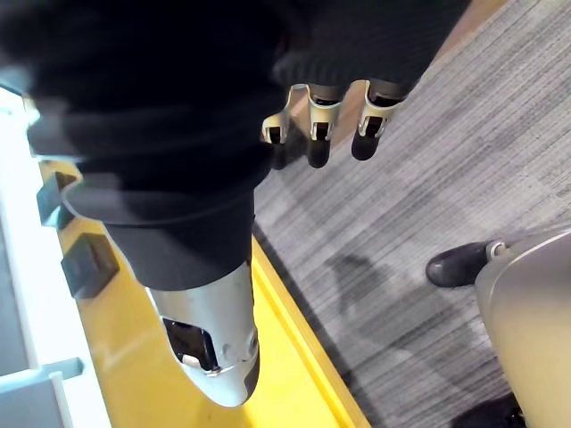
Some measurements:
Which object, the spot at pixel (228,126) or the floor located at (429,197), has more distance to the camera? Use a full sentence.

Measured from the camera, the farther of the spot at pixel (228,126) and the floor located at (429,197) is the floor located at (429,197).

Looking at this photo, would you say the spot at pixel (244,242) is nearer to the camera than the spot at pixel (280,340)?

yes

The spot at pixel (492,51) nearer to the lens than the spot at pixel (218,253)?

no

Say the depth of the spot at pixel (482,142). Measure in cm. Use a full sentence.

Measured from the camera, the spot at pixel (482,142) is 52.7 cm away.

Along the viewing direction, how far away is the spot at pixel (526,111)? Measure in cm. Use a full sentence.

Looking through the camera, the spot at pixel (526,111) is about 50.1 cm away.

